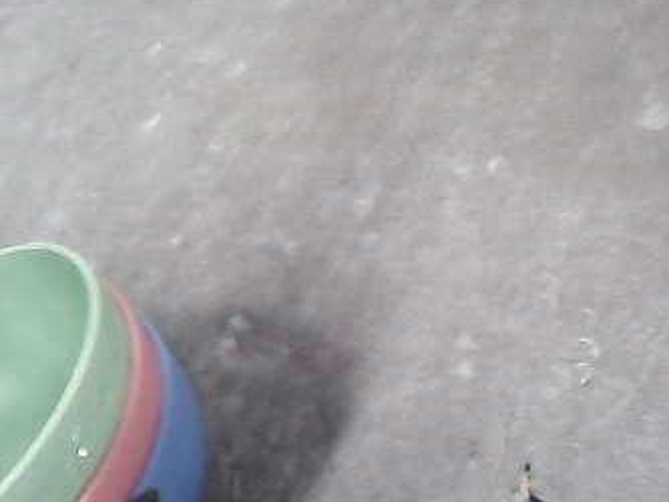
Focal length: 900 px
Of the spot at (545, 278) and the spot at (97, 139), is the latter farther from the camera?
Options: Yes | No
Yes
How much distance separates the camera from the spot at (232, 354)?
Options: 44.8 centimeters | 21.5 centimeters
44.8 centimeters
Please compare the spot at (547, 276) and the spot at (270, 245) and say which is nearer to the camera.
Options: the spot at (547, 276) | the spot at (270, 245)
the spot at (547, 276)
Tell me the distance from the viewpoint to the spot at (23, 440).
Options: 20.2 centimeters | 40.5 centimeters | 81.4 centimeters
40.5 centimeters
